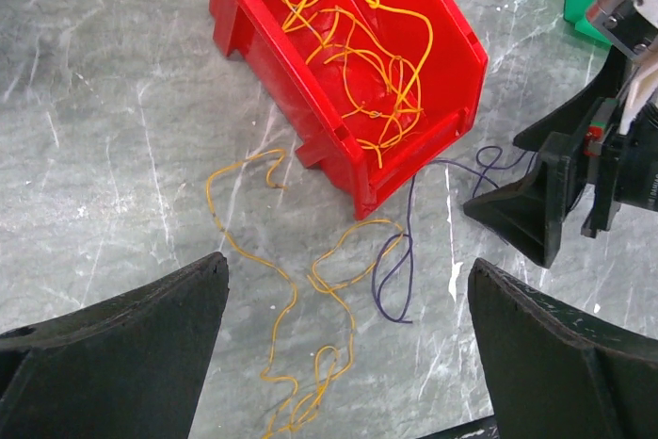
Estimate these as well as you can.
Relative to the TCP, is the red plastic bin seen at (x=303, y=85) off to the right?
no
